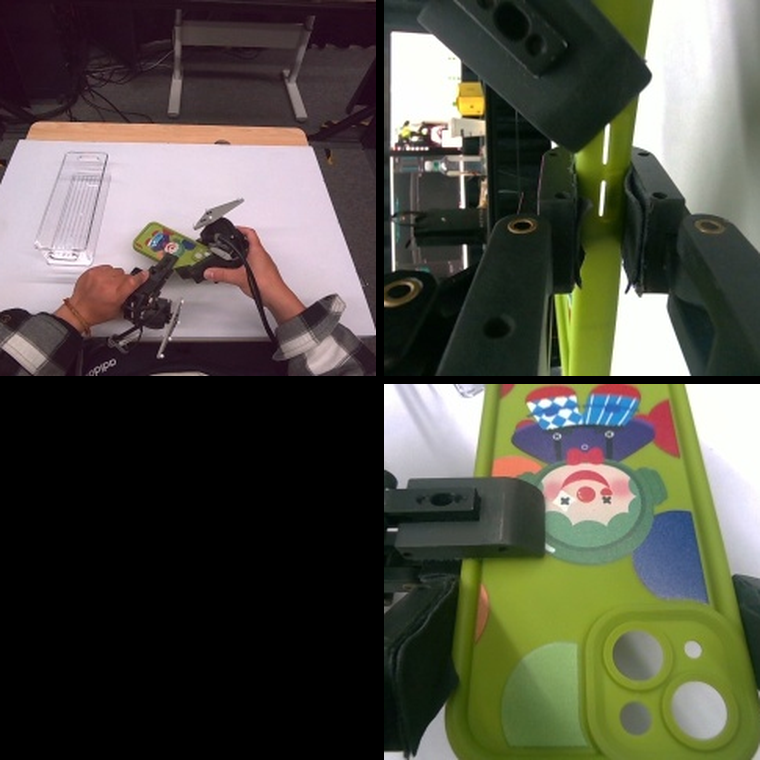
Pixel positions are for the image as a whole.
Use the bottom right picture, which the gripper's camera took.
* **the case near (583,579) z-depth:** 3.6 inches
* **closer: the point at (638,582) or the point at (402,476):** the point at (638,582)
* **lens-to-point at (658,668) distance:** 3.2 inches
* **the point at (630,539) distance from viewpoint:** 3.7 inches
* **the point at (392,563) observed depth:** 3.9 inches
